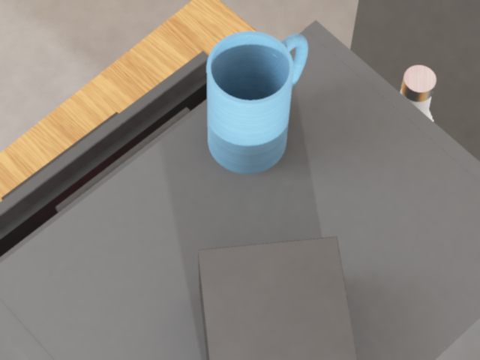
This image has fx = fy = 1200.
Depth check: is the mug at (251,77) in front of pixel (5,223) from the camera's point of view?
yes
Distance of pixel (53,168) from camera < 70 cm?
no
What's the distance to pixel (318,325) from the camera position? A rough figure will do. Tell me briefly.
The z-distance from the camera to pixel (318,325) is 84 cm.
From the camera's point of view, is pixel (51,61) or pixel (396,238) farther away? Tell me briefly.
Between pixel (396,238) and pixel (51,61), the more distant from the lens is pixel (51,61).
